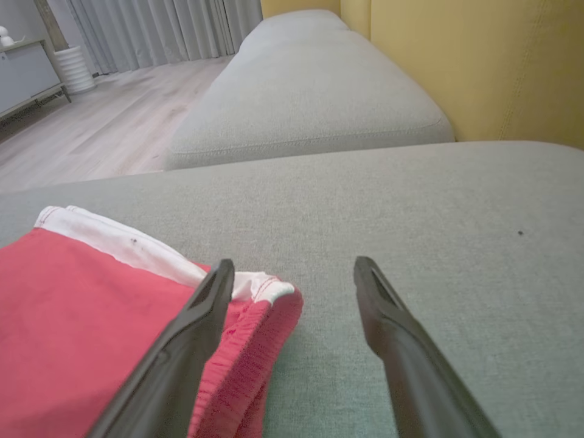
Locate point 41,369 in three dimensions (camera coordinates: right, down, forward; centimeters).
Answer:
(-14.7, 8.8, 16.3)

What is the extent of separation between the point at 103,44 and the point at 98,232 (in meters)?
4.14

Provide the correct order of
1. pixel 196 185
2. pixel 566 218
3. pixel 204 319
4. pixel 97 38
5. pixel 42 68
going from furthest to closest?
1. pixel 97 38
2. pixel 42 68
3. pixel 196 185
4. pixel 566 218
5. pixel 204 319

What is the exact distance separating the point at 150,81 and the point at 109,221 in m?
3.08

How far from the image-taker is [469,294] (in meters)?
0.19

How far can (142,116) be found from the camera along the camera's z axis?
1.96 m

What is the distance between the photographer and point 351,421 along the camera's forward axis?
142mm

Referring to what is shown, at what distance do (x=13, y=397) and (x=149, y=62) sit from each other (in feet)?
13.41

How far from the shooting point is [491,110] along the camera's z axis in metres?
0.50

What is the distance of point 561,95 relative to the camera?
1.427 feet

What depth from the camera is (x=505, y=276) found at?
0.20m

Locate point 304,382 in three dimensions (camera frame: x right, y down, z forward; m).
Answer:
(0.007, 0.090, 0.158)

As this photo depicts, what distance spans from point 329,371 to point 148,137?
175.1 centimetres

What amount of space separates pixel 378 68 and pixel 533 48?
1.207 feet

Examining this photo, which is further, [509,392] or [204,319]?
[509,392]

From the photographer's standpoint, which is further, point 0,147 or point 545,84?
point 0,147

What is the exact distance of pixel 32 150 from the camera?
5.744ft

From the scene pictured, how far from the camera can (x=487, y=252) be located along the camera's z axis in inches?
8.60

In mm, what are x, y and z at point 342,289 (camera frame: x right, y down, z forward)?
(34, 48, 202)

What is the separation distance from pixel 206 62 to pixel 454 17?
3146 millimetres

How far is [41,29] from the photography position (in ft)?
8.82

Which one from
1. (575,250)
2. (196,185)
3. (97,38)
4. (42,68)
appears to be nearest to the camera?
(575,250)

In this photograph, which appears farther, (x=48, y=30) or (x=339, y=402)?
(x=48, y=30)
